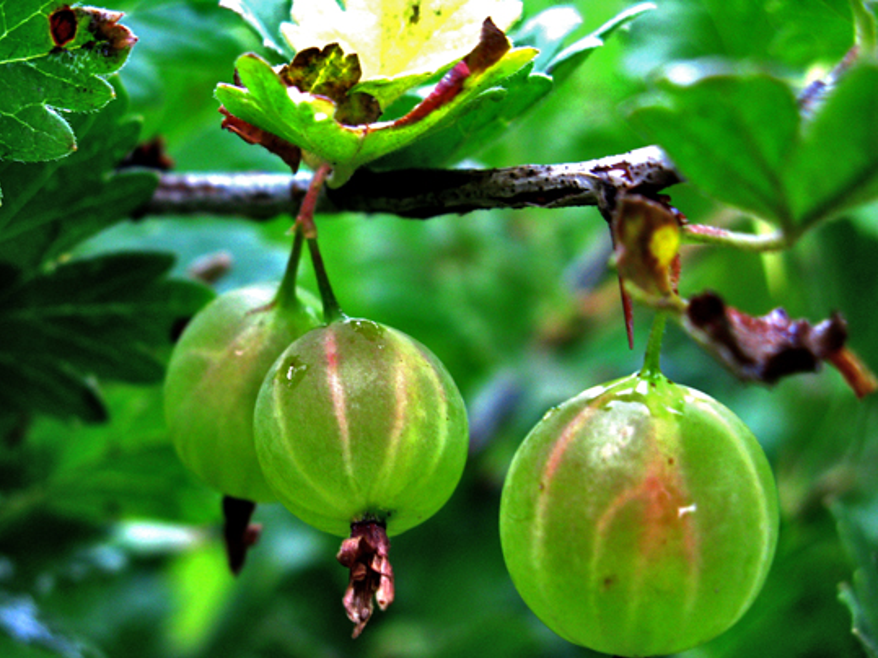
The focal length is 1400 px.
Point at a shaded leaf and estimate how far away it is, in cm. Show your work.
Pixel: (339, 137)
Edge pixels: (228, 111), (531, 59)
Apparent size = √((531 − 228)² + (111 − 59)²) = 307 px
Actual size ≈ 1.8 cm
Depth = focal length × actual size / apparent size = 1400 × 1.8 / 307 = 8.2 cm
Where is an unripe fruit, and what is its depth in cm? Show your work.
Pixel: (639, 518)
Edge pixels: (564, 636), (711, 398)
Apparent size = √((711 − 564)² + (636 − 398)²) = 280 px
Actual size ≈ 1.6 cm
Depth = focal length × actual size / apparent size = 1400 × 1.6 / 280 = 8.0 cm
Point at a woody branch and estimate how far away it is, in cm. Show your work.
Pixel: (419, 191)
Edge pixels: (150, 201), (678, 176)
Apparent size = √((678 − 150)² + (201 − 176)²) = 529 px
Actual size ≈ 3.4 cm
Depth = focal length × actual size / apparent size = 1400 × 3.4 / 529 = 9.0 cm
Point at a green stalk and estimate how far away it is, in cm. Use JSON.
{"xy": [324, 285], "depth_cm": 9.1}
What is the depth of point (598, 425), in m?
0.082
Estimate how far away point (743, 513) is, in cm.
8.1
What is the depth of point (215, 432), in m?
0.090
